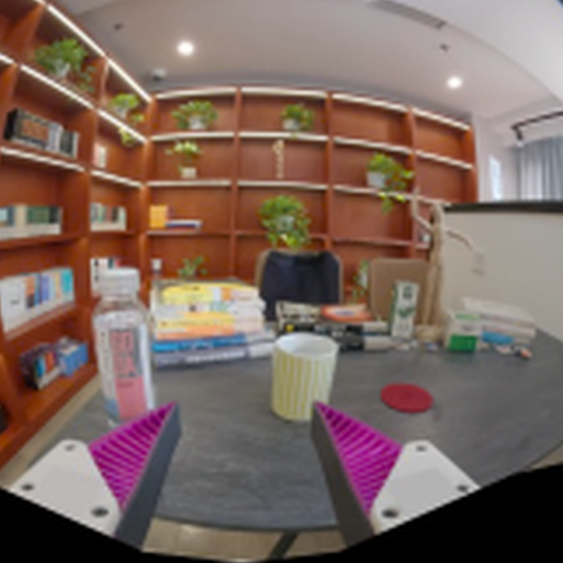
**Question:** How far is the grey round table @ (243, 473) from the spot at pixel (204, 229)? Roughly is fine.
**Answer:** about 9 ft

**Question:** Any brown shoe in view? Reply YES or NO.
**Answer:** NO

